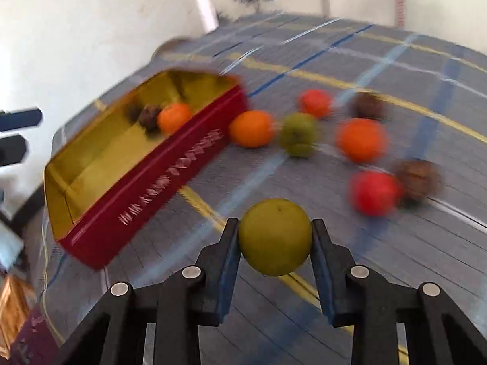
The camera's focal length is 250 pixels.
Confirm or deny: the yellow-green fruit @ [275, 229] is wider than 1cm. Yes
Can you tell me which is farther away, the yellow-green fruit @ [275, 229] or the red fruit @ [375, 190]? red fruit
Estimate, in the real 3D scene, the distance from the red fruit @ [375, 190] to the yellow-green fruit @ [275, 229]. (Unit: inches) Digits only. 3.3
